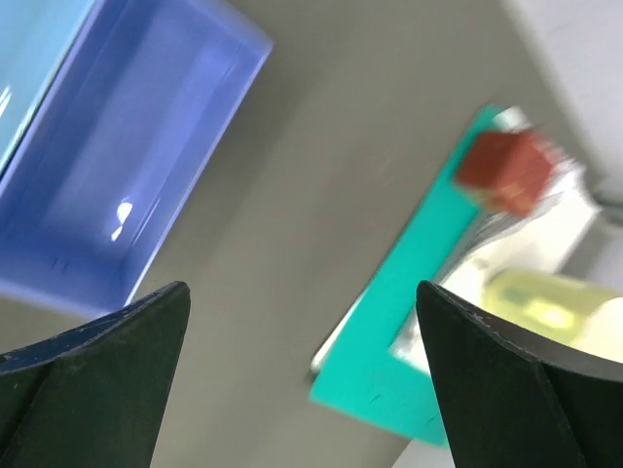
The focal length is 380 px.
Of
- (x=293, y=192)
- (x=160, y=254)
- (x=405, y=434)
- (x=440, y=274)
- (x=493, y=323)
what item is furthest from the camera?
(x=405, y=434)

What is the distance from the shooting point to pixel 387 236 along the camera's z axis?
1.147 ft

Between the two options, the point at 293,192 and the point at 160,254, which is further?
the point at 293,192

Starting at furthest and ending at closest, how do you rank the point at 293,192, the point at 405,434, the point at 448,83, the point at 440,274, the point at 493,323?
1. the point at 405,434
2. the point at 440,274
3. the point at 448,83
4. the point at 293,192
5. the point at 493,323

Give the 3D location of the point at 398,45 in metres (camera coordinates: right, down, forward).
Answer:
(0.070, -0.154, 0.304)

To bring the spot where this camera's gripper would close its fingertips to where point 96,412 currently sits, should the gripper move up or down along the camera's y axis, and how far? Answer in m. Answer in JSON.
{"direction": "down", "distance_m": 0.019}

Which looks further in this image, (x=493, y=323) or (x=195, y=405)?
(x=195, y=405)

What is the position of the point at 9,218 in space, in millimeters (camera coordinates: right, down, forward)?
(-178, -11, 222)

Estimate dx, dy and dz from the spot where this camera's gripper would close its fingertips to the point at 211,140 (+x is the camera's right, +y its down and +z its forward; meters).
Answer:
(-0.049, -0.071, 0.052)

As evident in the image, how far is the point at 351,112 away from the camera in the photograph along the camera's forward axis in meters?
0.303

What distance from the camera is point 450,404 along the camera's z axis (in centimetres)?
11.4

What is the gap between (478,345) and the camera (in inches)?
3.76

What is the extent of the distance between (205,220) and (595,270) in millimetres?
461

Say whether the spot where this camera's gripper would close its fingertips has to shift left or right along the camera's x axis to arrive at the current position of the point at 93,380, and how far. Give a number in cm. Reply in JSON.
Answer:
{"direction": "left", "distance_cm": 4.4}

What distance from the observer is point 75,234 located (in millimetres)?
246

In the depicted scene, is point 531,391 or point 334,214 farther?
point 334,214

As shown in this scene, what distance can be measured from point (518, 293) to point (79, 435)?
1.171 feet

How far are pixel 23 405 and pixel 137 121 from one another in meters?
0.219

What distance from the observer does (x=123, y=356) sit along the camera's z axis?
0.096 metres

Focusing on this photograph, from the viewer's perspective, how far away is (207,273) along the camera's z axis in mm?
292

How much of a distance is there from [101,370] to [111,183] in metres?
0.194

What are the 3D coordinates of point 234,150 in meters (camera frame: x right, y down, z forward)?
(-0.056, -0.062, 0.275)

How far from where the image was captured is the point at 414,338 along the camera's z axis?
37.3 centimetres

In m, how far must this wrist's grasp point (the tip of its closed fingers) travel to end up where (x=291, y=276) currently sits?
0.173

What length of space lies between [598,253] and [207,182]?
0.470 meters

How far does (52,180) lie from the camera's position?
0.234 meters

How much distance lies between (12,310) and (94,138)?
125 millimetres
